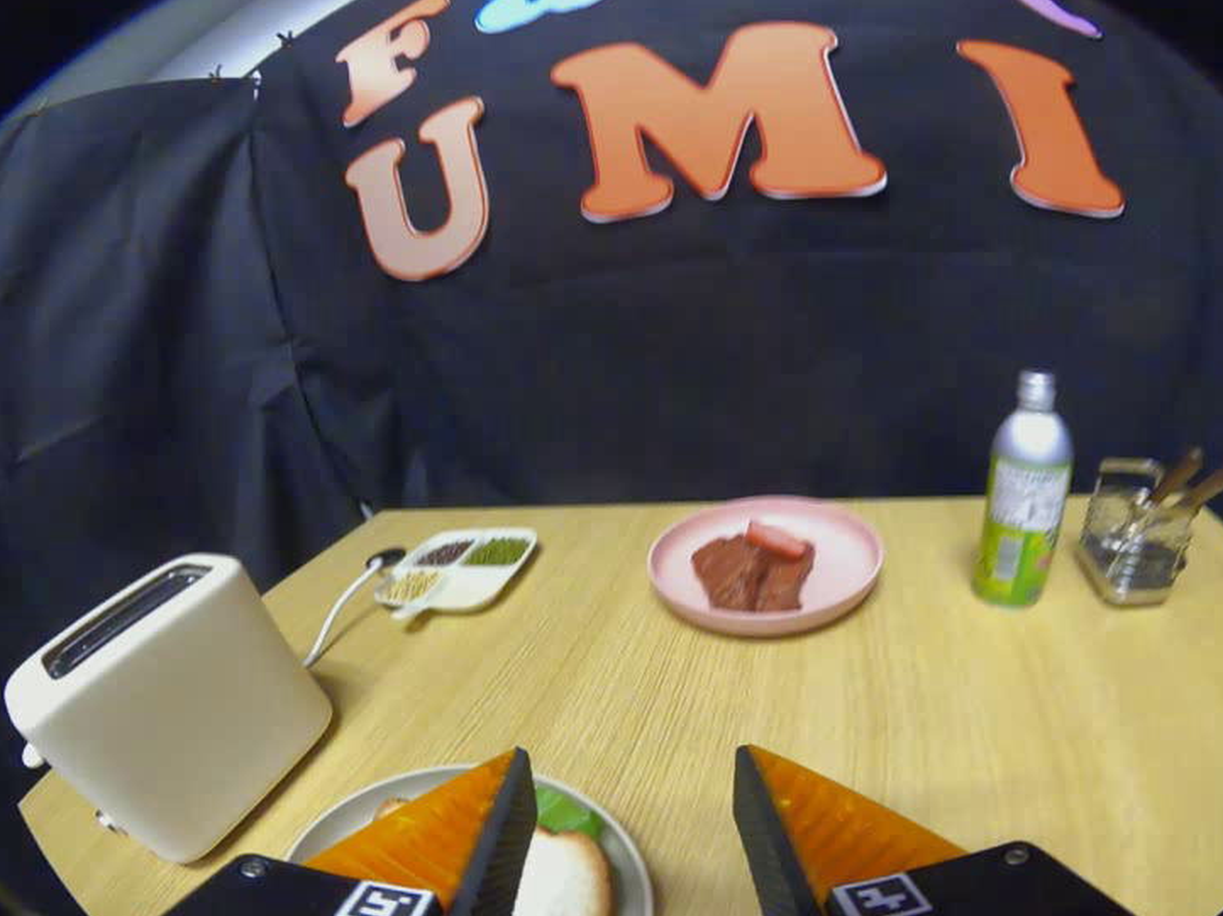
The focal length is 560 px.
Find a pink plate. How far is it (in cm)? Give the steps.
Position in the image: (825, 524)
Endpoints: (649, 566), (879, 566)
Size in pixels = 879 - 649 = 230 px
True size ≈ 20.7 cm
Distance from the camera = focal length · true size / size in pixels = 560 · 20.7 / 230 = 50.4 cm
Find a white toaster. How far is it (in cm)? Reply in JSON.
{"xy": [200, 735], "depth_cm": 24.4}
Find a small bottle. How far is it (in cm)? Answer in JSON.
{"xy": [1029, 469], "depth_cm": 29.7}
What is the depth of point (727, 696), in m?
0.354
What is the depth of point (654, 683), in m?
0.380
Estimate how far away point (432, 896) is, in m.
0.066
